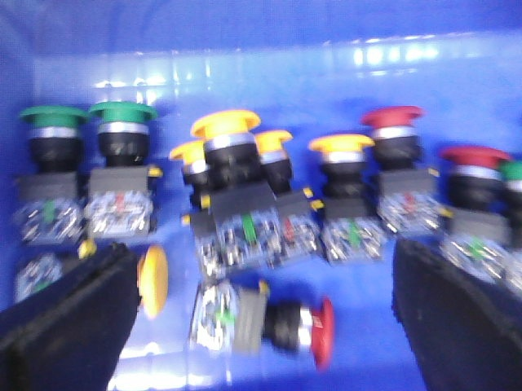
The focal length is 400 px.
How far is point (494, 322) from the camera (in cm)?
6.8
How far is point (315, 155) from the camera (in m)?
0.27
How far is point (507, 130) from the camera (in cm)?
27.0
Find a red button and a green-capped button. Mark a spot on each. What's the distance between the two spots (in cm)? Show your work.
Red button: pixel (394, 116), depth ≈ 24.2 cm
Green-capped button: pixel (112, 112), depth ≈ 23.2 cm
Difference in the image plane ≈ 16.6 cm
Depth difference = 24.2 − 23.2 = 1.0 cm
Total distance = √(difference in the image plane² + depth difference²) = √(16.6² + 1.0²) = 16.6 cm
